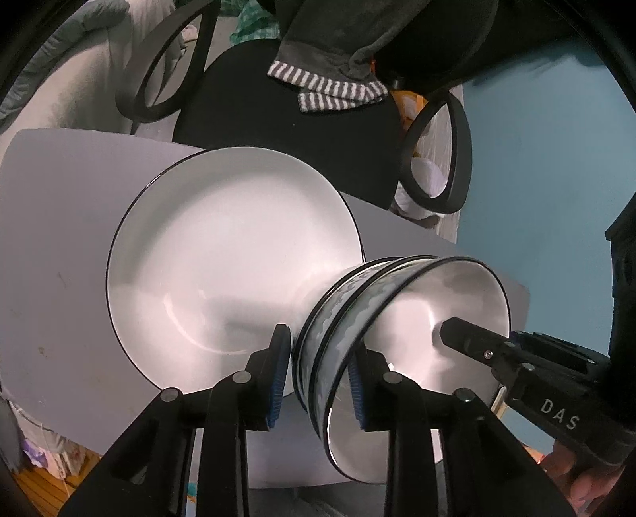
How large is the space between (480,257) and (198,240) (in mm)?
672

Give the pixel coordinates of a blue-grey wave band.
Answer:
[350, 313]

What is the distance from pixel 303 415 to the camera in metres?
0.228

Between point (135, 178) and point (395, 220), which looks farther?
point (395, 220)

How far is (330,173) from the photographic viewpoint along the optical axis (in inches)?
17.57

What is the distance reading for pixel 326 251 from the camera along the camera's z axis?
171 mm

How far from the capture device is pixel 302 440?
23.3 cm

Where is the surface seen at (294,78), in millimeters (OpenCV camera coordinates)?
(-43, -375, 375)

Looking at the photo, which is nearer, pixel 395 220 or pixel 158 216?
pixel 158 216

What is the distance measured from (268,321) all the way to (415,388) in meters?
0.114

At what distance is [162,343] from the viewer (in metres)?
0.137

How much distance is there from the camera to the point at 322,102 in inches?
15.89

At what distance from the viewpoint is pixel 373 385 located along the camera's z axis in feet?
0.249

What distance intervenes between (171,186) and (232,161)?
4.0 cm

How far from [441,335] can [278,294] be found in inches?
4.41

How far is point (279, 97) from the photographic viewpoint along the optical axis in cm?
38.7

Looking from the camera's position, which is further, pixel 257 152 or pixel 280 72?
pixel 280 72

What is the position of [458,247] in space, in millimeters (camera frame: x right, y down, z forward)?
(184, -27, 278)
